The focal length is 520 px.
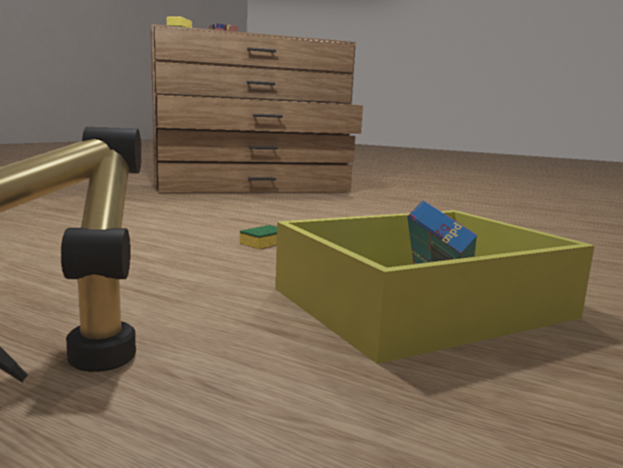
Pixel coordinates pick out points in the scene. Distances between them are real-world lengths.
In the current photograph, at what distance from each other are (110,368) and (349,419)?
28.1 cm

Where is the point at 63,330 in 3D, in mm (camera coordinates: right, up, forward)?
(-337, -130, 693)

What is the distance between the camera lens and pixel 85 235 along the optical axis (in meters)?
0.572

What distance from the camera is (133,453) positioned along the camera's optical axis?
0.454 meters

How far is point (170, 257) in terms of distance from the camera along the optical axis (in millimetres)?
1057

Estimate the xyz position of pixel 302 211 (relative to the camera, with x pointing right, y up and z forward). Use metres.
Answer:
(-0.029, 0.072, 1.633)

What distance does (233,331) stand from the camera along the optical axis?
71.7 cm

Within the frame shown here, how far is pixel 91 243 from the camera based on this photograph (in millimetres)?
567

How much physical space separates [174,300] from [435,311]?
1.336 ft

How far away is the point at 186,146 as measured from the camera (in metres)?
1.803

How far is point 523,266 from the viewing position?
0.740 metres

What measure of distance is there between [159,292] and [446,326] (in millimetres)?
461

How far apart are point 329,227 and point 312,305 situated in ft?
0.587

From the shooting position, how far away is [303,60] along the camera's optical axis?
1932mm

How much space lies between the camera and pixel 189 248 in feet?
3.722

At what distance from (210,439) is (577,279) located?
61.3 centimetres

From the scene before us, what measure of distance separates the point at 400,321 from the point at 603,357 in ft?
0.940

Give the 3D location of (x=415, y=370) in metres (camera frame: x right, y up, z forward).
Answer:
(0.127, -0.166, 0.637)
